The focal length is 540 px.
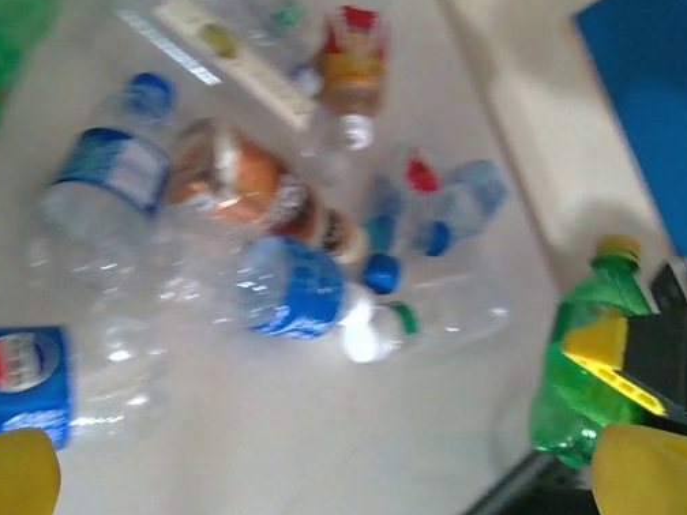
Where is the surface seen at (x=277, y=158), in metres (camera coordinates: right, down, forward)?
(-0.044, -0.066, 0.355)

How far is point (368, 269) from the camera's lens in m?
0.424

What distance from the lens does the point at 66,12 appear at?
339mm

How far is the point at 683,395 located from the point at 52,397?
317mm

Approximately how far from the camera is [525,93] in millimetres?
793

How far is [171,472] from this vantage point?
29.4 cm

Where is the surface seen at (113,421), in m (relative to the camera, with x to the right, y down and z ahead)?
(-0.104, 0.075, 0.237)

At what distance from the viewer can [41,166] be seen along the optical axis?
11.66 inches

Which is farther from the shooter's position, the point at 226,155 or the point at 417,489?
the point at 417,489

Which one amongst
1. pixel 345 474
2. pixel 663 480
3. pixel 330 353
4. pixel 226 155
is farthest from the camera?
pixel 330 353

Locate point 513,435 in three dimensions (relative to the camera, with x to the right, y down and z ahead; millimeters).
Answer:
(167, 176, 539)

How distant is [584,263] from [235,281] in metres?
0.614

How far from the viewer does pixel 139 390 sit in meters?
0.259

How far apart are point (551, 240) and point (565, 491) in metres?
0.401

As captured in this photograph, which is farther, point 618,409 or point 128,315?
point 618,409

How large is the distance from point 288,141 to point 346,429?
0.699ft

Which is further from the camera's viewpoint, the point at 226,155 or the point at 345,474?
the point at 345,474

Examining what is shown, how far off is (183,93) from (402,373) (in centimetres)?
28.1

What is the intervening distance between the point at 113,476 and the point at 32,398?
0.087 metres

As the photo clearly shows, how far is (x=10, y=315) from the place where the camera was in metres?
0.261

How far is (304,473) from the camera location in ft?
1.164

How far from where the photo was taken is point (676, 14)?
663 millimetres

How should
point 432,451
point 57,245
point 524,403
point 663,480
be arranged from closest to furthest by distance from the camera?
1. point 663,480
2. point 57,245
3. point 432,451
4. point 524,403
